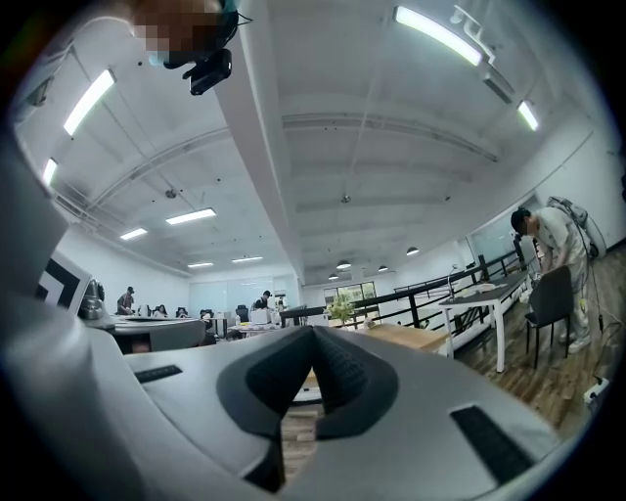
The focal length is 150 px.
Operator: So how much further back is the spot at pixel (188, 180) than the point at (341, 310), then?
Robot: Just about 4.4ft.
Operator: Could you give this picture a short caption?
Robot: Fisheye view of people working in a bright office
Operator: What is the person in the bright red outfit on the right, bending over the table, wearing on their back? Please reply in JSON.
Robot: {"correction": "The outfit is white or pale, not bright red", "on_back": "something that looks like a backpack or worn equipment"}
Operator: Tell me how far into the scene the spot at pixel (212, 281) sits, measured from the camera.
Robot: Around 19.6ft.
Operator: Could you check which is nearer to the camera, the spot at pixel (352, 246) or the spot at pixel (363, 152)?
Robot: The spot at pixel (363, 152) is closer.
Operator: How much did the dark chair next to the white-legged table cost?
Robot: Can't tell from the photo.
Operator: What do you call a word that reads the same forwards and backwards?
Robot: A palindrome
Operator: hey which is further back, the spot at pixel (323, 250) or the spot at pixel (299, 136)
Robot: It's the spot at pixel (323, 250).
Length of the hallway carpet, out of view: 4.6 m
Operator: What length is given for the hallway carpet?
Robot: 4.6 m
